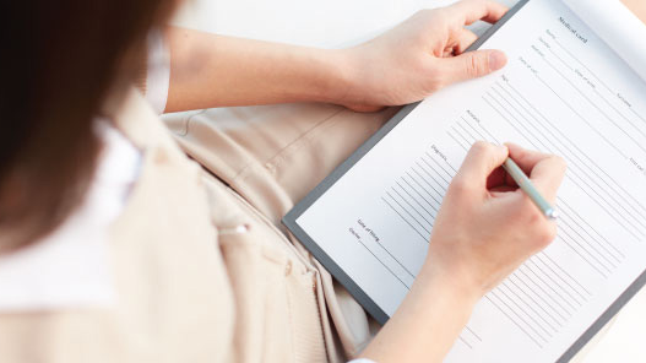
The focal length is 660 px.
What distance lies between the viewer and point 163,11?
0.97 feet

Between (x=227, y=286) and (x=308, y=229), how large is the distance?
18 cm

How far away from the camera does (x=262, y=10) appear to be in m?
0.85

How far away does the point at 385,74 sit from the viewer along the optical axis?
66cm

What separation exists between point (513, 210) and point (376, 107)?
0.20 meters

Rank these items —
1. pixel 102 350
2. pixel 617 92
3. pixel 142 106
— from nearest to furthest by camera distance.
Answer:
pixel 102 350 < pixel 142 106 < pixel 617 92

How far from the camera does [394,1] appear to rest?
87cm

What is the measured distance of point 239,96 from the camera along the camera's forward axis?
0.68m

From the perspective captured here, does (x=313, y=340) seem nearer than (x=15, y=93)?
No

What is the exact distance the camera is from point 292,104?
71cm

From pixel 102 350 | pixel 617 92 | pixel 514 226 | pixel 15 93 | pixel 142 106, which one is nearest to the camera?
pixel 15 93

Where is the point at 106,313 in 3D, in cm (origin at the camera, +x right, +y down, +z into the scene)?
(-13, 8, 38)

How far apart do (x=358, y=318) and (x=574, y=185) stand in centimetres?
25

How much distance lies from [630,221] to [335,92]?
1.02 ft

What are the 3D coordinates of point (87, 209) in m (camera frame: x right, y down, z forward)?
(-0.13, 0.02, 0.37)

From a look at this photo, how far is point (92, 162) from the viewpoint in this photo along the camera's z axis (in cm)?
32

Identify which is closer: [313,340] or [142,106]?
[142,106]

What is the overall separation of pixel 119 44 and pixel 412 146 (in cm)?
42

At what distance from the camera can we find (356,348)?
61cm

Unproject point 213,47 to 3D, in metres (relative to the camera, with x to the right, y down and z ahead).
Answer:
(-0.11, -0.14, 0.66)

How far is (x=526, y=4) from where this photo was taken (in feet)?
2.29

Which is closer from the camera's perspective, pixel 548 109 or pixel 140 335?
pixel 140 335

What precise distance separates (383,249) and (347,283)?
5cm
